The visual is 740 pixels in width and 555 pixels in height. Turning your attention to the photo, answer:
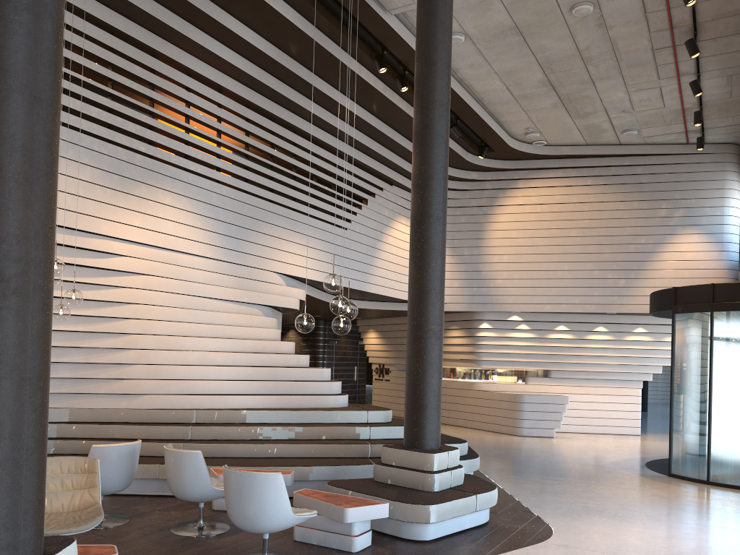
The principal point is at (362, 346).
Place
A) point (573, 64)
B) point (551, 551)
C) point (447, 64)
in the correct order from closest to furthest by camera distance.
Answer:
1. point (551, 551)
2. point (447, 64)
3. point (573, 64)

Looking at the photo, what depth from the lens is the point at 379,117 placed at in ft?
36.2

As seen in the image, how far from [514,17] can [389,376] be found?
10.8 metres

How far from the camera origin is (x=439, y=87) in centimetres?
641

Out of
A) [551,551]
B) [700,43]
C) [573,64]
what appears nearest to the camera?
[551,551]

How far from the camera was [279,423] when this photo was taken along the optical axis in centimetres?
802

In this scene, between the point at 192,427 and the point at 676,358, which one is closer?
the point at 192,427

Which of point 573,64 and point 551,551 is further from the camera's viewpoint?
point 573,64

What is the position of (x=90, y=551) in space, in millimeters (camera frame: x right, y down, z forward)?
(-1673, 1259, 3921)

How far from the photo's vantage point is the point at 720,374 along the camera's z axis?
8.70 metres

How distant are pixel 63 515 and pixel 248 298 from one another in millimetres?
4885

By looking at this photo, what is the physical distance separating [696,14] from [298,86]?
541 cm

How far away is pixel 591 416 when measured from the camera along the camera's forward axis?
14773 mm

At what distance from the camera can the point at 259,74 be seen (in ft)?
29.0

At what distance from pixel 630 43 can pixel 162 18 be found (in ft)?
20.7

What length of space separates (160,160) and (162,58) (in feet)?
4.14

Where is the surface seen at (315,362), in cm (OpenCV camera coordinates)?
(-144, 49, 1941)

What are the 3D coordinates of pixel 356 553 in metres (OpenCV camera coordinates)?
(-0.05, 1.70, 5.22)

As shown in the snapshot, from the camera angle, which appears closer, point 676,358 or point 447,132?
point 447,132

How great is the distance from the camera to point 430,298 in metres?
6.37

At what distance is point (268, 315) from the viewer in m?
9.77

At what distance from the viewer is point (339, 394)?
9.10 m

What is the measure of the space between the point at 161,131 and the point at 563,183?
8902 mm
